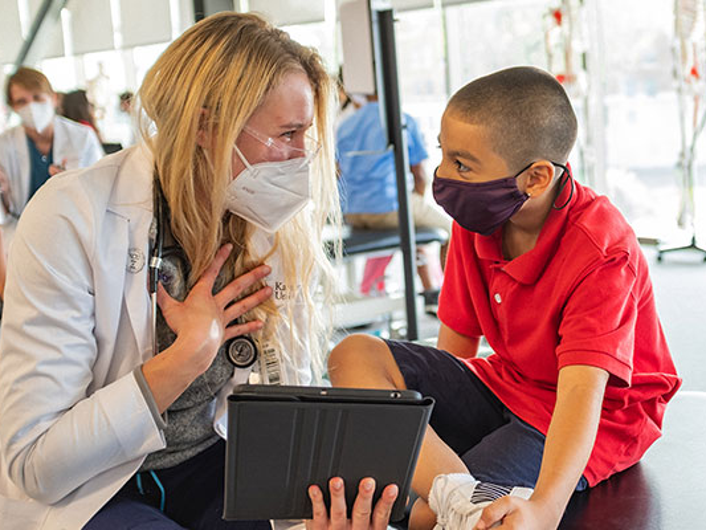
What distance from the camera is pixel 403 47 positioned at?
811 cm

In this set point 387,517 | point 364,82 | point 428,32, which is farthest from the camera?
point 428,32

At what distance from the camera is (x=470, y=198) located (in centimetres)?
158

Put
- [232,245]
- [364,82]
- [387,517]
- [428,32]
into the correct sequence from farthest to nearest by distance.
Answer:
[428,32], [364,82], [232,245], [387,517]

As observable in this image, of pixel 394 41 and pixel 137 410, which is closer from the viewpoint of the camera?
pixel 137 410

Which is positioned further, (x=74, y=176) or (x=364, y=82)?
(x=364, y=82)

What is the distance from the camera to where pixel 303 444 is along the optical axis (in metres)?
1.21

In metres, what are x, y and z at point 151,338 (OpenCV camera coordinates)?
(-0.34, 0.12, 1.40)

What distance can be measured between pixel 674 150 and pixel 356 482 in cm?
714

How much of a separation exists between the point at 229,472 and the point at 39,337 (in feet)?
1.17

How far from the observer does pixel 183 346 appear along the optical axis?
1.31 m

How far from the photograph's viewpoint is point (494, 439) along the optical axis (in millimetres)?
1580

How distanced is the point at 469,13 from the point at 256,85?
22.4ft

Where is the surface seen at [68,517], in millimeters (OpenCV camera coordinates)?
(-450, 398, 1323)

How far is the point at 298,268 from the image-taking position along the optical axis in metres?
1.65

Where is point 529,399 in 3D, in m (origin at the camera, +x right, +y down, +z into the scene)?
(0.34, 0.26, 1.65)

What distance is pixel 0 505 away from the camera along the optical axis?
4.40 feet

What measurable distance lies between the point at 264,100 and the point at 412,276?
2502 mm

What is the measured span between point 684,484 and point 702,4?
17.1 ft

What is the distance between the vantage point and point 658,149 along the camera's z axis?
768cm

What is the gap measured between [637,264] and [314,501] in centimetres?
72

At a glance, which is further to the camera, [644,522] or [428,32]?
[428,32]

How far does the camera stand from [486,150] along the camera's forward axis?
1574mm
